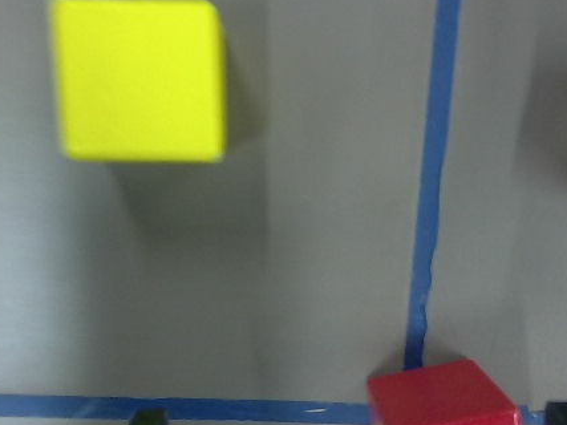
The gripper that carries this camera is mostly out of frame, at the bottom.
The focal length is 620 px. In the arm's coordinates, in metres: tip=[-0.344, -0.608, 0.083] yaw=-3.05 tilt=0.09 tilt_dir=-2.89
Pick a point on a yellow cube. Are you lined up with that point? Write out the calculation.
Yellow cube: pixel (138, 61)
Spot straight below the gripper: (313, 310)
Offset right in the image ~ -0.058 m
Offset up in the image ~ 0.098 m
Image right, in the arm's axes = (cos(yaw), sin(yaw)) = (cos(-3.05), sin(-3.05)) = (-0.996, -0.091)
Image up, in the arm's axes = (-sin(yaw), cos(yaw)) = (0.091, -0.996)
Move = offset right * image right + offset up * image up = -0.058 * (-0.996, -0.091) + 0.098 * (0.091, -0.996) = (0.067, -0.092) m
Target = tip + move = (-0.344, -0.608) + (0.067, -0.092) = (-0.277, -0.700) m
Distance to move = sqrt(0.067**2 + (-0.092)**2) = 0.114 m
Lined up (within 0.02 m)? 0.114 >= 0.02, so no
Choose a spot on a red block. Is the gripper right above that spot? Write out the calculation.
Red block: pixel (446, 424)
Spot straight below the gripper: (313, 310)
Offset right in the image ~ 0.043 m
Offset up in the image ~ -0.031 m
Image right, in the arm's axes = (cos(yaw), sin(yaw)) = (cos(-3.05), sin(-3.05)) = (-0.996, -0.091)
Image up, in the arm's axes = (-sin(yaw), cos(yaw)) = (0.091, -0.996)
Move = offset right * image right + offset up * image up = 0.043 * (-0.996, -0.091) + (-0.031) * (0.091, -0.996) = (-0.046, 0.027) m
Target = tip + move = (-0.344, -0.608) + (-0.046, 0.027) = (-0.390, -0.581) m
Distance to move = sqrt((-0.046)**2 + 0.027**2) = 0.053 m
Lined up (within 0.02 m)? 0.053 >= 0.02, so no
